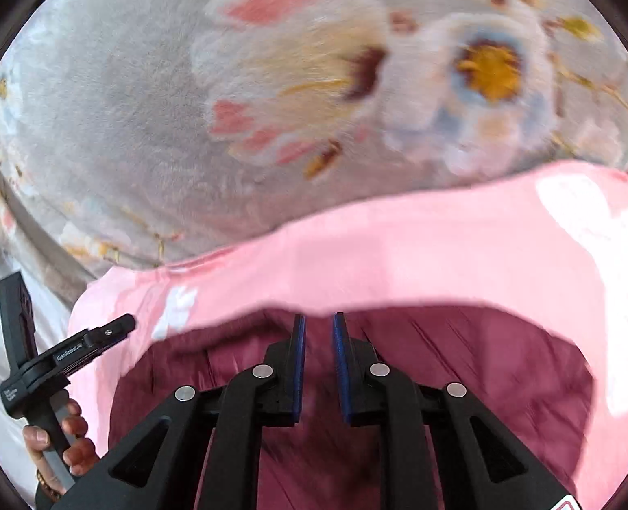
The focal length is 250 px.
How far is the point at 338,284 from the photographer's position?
0.23 metres

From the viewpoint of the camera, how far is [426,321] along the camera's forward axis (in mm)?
155

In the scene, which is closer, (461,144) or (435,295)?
(435,295)

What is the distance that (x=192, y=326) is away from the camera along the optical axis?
1.015 feet

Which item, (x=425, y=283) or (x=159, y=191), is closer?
(x=425, y=283)

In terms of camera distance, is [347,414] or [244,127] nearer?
[347,414]

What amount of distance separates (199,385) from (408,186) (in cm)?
32.1

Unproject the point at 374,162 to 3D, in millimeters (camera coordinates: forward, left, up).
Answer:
(240, -61, 94)

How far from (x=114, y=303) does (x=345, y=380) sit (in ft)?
1.67

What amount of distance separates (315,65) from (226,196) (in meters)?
0.17

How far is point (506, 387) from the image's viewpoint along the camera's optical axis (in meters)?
0.10

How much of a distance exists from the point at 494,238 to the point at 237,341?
272mm

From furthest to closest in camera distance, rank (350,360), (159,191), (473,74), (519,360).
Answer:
(159,191), (473,74), (519,360), (350,360)

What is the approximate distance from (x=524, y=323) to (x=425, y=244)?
0.398ft

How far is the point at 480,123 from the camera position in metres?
0.18

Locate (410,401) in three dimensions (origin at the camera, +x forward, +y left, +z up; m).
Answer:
(0.060, -0.028, -0.042)

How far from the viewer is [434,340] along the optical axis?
0.14 metres

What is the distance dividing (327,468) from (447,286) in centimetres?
17.0

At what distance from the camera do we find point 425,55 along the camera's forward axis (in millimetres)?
138

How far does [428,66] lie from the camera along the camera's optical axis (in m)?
0.15

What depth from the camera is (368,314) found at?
18.4cm

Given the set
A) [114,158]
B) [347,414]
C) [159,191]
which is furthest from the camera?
[159,191]

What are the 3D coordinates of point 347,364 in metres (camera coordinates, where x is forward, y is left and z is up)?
(0.082, -0.012, -0.038)
